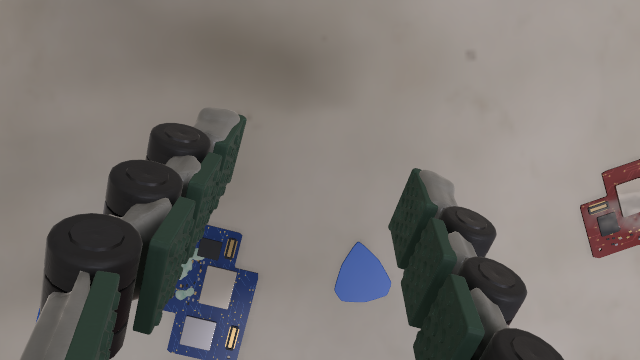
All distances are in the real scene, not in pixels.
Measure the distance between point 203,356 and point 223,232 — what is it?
0.061 metres

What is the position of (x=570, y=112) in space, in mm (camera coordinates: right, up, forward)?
(117, 31, 250)

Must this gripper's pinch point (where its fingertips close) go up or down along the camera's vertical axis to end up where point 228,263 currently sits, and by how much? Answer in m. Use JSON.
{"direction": "down", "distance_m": 0.033}

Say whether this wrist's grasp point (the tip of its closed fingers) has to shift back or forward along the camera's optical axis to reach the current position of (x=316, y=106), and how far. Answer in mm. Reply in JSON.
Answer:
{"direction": "forward", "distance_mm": 94}

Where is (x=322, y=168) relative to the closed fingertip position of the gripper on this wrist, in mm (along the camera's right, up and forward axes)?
(2, 11, 97)

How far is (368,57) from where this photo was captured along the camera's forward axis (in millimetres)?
241

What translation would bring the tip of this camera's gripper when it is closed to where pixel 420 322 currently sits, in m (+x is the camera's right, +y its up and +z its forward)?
(0.025, -0.029, -0.020)

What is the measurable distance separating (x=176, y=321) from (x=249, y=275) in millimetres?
41

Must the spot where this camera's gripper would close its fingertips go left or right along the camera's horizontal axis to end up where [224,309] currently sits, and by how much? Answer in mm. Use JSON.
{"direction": "left", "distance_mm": 44}

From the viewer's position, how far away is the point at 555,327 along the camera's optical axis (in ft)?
0.865

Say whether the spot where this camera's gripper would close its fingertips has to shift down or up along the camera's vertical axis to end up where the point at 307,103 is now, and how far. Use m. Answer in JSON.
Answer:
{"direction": "up", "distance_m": 0.041}

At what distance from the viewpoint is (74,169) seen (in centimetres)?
24.1

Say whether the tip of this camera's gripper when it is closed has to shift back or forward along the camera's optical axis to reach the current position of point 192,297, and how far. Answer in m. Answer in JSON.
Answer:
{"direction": "forward", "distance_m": 0.101}

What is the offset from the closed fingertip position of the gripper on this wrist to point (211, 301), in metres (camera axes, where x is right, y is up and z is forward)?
(-0.050, -0.051, 0.100)

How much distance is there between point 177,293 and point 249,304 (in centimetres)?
3.4

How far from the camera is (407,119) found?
9.69 inches

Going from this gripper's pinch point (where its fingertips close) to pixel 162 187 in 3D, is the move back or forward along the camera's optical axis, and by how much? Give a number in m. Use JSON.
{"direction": "back", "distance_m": 0.041}

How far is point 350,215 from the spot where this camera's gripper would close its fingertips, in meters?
0.103

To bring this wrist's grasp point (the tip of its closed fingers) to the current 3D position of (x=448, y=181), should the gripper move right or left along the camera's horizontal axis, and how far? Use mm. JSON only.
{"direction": "right", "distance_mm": 39}

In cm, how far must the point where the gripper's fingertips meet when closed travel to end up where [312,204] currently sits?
10.0
